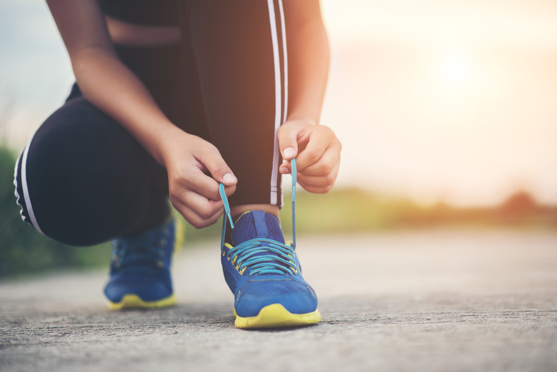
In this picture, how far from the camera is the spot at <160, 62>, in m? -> 0.876 metres.
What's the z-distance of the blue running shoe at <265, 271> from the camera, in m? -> 0.617 metres.
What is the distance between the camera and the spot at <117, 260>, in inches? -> 35.2 inches.
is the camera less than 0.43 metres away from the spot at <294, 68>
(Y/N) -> N.
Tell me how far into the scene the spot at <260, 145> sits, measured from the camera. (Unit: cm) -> 67.3 centimetres.
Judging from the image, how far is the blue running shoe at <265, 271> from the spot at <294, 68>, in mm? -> 305 millimetres.
